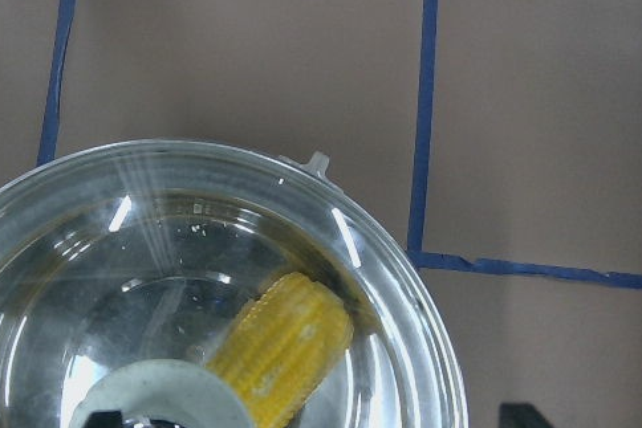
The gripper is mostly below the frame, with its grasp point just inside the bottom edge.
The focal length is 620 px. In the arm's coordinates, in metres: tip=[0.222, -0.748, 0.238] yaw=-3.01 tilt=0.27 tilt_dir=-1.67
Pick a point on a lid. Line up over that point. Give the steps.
Lid: pixel (124, 253)
Going straight down, the gripper lands at: (270, 362)
Offset right in the image: about -0.077 m
Offset up in the image: about 0.057 m
Image right, in the arm's axes = (cos(yaw), sin(yaw)) = (cos(-3.01), sin(-3.01)) = (-0.991, -0.131)
Image up, in the arm's axes = (-sin(yaw), cos(yaw)) = (0.131, -0.991)
Move = offset right * image right + offset up * image up = -0.077 * (-0.991, -0.131) + 0.057 * (0.131, -0.991) = (0.084, -0.046) m
Target = tip + move = (0.222, -0.748) + (0.084, -0.046) = (0.306, -0.794) m
Length of the move = sqrt(0.084^2 + (-0.046)^2) = 0.096 m
Lined up already (within 0.02 m)? 0.096 >= 0.02, so no
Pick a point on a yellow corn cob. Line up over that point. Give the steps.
Yellow corn cob: pixel (283, 343)
Going straight down, the gripper lands at: (270, 362)
Offset right in the image: about 0.006 m
Offset up in the image: about 0.009 m
Image right, in the arm's axes = (cos(yaw), sin(yaw)) = (cos(-3.01), sin(-3.01)) = (-0.991, -0.131)
Image up, in the arm's axes = (-sin(yaw), cos(yaw)) = (0.131, -0.991)
Move = offset right * image right + offset up * image up = 0.006 * (-0.991, -0.131) + 0.009 * (0.131, -0.991) = (-0.005, -0.010) m
Target = tip + move = (0.222, -0.748) + (-0.005, -0.010) = (0.217, -0.758) m
Length of the move = sqrt((-0.005)^2 + (-0.010)^2) = 0.011 m
Lined up already (within 0.02 m)? 0.011 < 0.02, so yes
